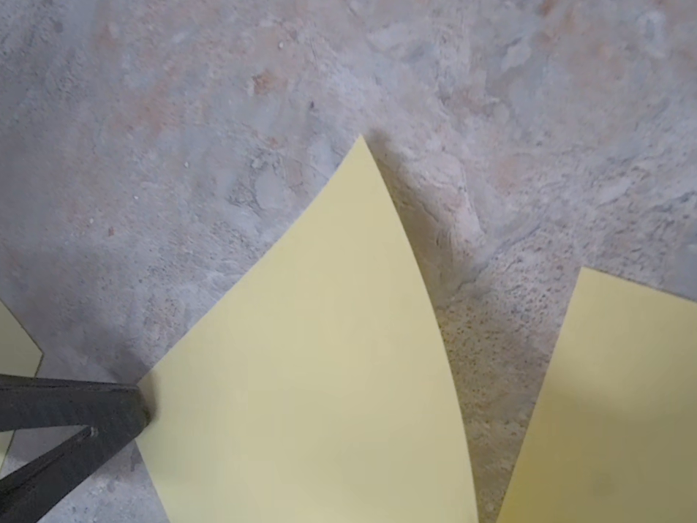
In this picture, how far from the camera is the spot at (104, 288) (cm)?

22.6 centimetres

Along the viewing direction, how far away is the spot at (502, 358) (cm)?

12.8 centimetres

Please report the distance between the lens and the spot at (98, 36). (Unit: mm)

233 millimetres

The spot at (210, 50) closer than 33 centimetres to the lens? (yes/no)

yes

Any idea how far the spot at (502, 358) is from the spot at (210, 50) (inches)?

5.7 inches

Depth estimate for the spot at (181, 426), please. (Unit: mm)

196 millimetres

